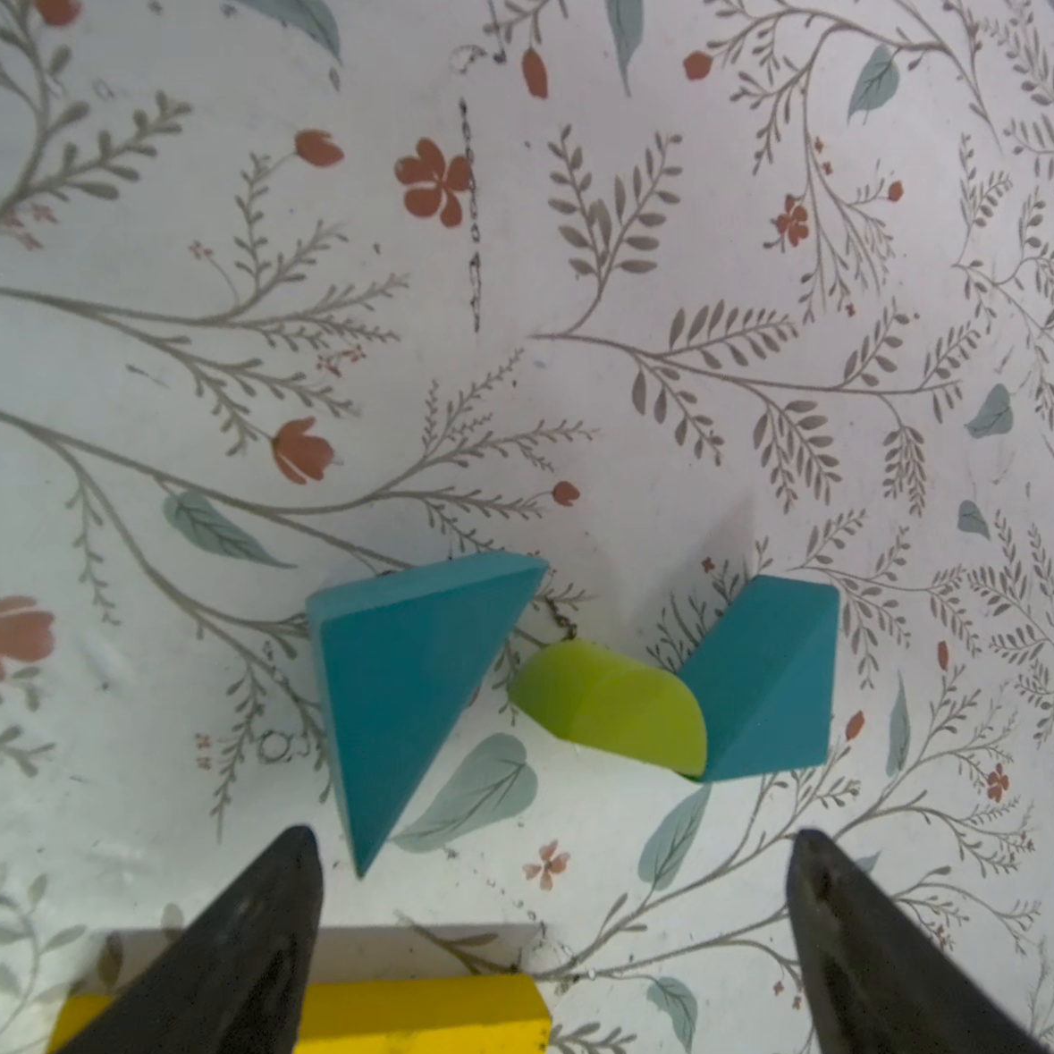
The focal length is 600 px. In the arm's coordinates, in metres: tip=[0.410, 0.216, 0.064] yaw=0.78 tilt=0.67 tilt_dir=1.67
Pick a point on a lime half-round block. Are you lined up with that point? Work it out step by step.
Lime half-round block: at (609, 708)
Going straight down, the gripper lands at: (471, 775)
Offset right in the image: about 0.018 m
Offset up in the image: about 0.019 m
Image right, in the arm's axes = (cos(yaw), sin(yaw)) = (cos(0.78), sin(0.78)) = (0.711, 0.703)
Image up, in the arm's axes = (-sin(yaw), cos(yaw)) = (-0.703, 0.711)
Move = offset right * image right + offset up * image up = 0.018 * (0.711, 0.703) + 0.019 * (-0.703, 0.711) = (-0.001, 0.026) m
New position = tip + move = (0.410, 0.216) + (-0.001, 0.026) = (0.409, 0.242) m
Distance to move = sqrt((-0.001)^2 + 0.026^2) = 0.026 m
Lined up (within 0.02 m)? 0.026 >= 0.02, so no
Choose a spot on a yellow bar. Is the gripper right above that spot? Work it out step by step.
Yellow bar: at (421, 1021)
Going straight down, the gripper lands at: (471, 775)
Offset right in the image: about -0.013 m
Offset up in the image: about -0.040 m
Image right, in the arm's axes = (cos(yaw), sin(yaw)) = (cos(0.78), sin(0.78)) = (0.711, 0.703)
Image up, in the arm's axes = (-sin(yaw), cos(yaw)) = (-0.703, 0.711)
Move = offset right * image right + offset up * image up = -0.013 * (0.711, 0.703) + (-0.040) * (-0.703, 0.711) = (0.019, -0.038) m
New position = tip + move = (0.410, 0.216) + (0.019, -0.038) = (0.429, 0.178) m
Distance to move = sqrt(0.019^2 + (-0.038)^2) = 0.042 m
Lined up (within 0.02 m)? 0.042 >= 0.02, so no
